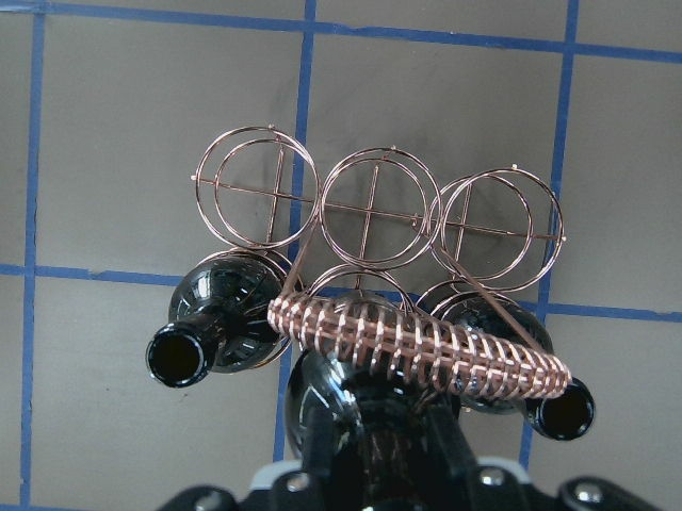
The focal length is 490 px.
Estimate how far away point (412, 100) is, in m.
0.446
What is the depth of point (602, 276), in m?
0.461
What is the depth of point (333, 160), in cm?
45.0
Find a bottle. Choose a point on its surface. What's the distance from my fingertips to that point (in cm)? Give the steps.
Where the fingertips would meet: pixel (380, 437), depth ≈ 16.0 cm
Bottle: pixel (216, 330), depth ≈ 22.9 cm
Forward = object depth - fingertip depth = 22.9 - 16.0 = 6.9 cm
Right of the fingertips ≈ -7.1 cm
Down from the fingertips ≈ -2.4 cm
Straight-line distance = √(forward² + right² + down²) = √(6.9² + (-7.1)² + (-2.4)²) = 10.2 cm
